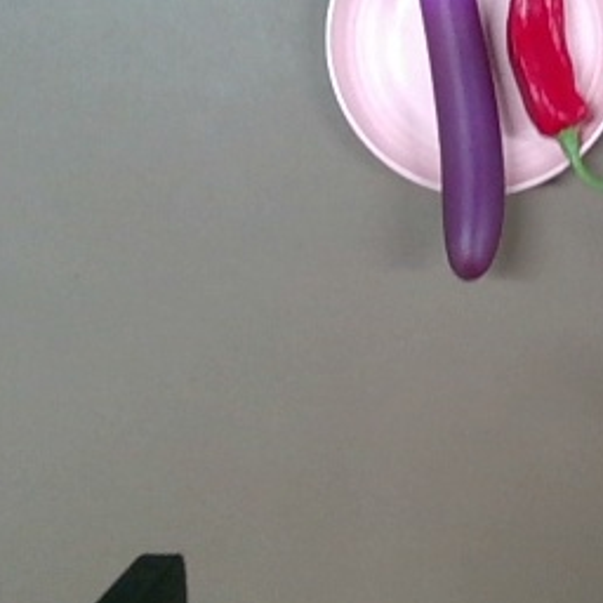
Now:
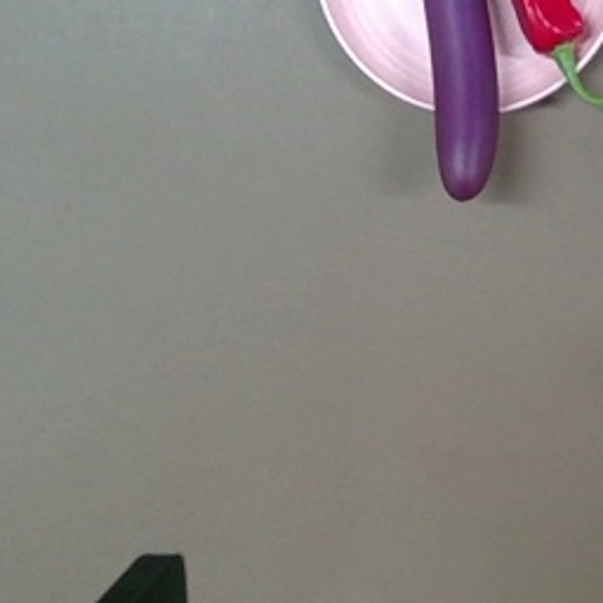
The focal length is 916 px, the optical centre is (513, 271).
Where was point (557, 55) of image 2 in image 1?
[561, 138]
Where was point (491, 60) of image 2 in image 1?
[497, 141]
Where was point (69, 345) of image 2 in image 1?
[74, 410]
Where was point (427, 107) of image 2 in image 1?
[434, 187]
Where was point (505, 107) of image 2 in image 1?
[511, 187]
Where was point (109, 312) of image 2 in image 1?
[115, 378]
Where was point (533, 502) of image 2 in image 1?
[531, 570]
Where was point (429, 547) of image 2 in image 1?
out of view
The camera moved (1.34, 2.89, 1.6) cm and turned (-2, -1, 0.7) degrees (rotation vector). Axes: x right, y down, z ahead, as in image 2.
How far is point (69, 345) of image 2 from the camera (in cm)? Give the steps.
Same point in image 1: (74, 410)
Lens distortion: small
Without the rotation = (74, 410) rotated by (2, 1, -0.7) degrees = (97, 382)
Disparity in y = 382 − 345 = 37 px
Pixels from centre = 382 − 271 = 111 px
Depth = (focal length × move down − pixels from centre × move ahead) ÷ disparity = (916 × 2.89 − 111 × 1.6) ÷ 37 = (2647.24 − 177.6) ÷ 37 = 2469.64 ÷ 37 = 66.7 cm
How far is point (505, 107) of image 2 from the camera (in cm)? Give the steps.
Same point in image 1: (511, 187)
Lens distortion: small
Without the rotation = (511, 187) rotated by (2, 1, -0.7) degrees = (526, 155)
Disparity in y = 155 − 107 = 48 px
Pixels from centre = 155 − 271 = -116 px
Depth = (focal length × move down − pixels from centre × move ahead) ÷ disparity = (916 × 2.89 − (-116) × 1.6) ÷ 48 = (2647.24 − (-185.6)) ÷ 48 = 2832.84 ÷ 48 = 59.0 cm
